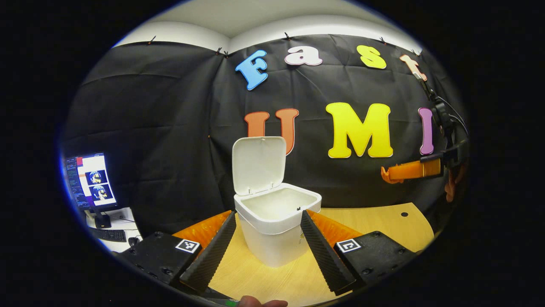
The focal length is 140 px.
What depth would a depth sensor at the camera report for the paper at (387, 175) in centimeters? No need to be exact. Around 50 cm.
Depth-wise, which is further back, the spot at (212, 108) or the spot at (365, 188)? The spot at (212, 108) is the more distant one.
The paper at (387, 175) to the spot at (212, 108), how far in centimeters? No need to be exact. I get 114 cm.
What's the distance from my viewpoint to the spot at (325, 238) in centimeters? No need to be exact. Approximately 8 cm.
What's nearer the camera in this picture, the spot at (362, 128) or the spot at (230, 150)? Closer: the spot at (362, 128)
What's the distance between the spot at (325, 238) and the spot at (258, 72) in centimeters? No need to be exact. Straight line: 93 cm.
